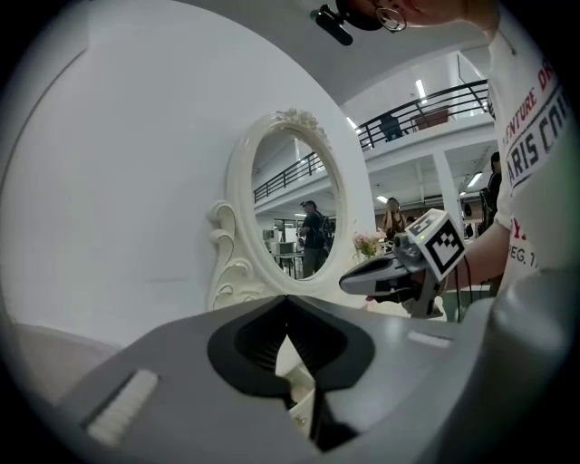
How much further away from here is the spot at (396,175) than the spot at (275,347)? Around 2.59 metres, I think.
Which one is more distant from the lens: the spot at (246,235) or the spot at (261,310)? The spot at (246,235) is deeper.
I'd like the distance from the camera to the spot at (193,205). I'd estimate 0.28 metres.
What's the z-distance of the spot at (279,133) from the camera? 0.43 metres from the camera.
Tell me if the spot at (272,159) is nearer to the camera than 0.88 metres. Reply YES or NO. YES
